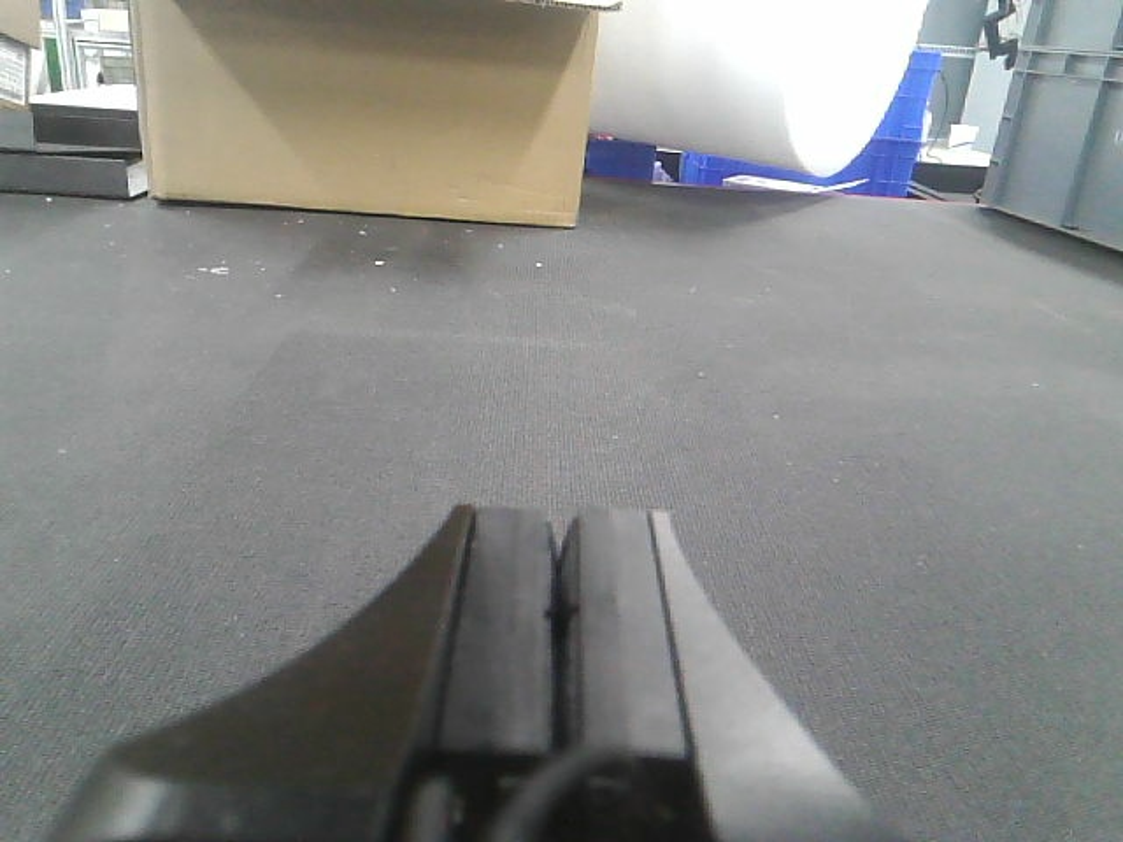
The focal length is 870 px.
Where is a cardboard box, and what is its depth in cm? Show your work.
Pixel: (443, 109)
Edge pixels: (143, 113), (586, 113)
Size in pixels = 586 - 143 = 443 px
True size ≈ 43.7 cm
Depth = focal length × true size / size in pixels = 870 × 43.7 / 443 = 85.8 cm
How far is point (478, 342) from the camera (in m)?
0.594
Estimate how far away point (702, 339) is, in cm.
64.1
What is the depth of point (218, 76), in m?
0.849
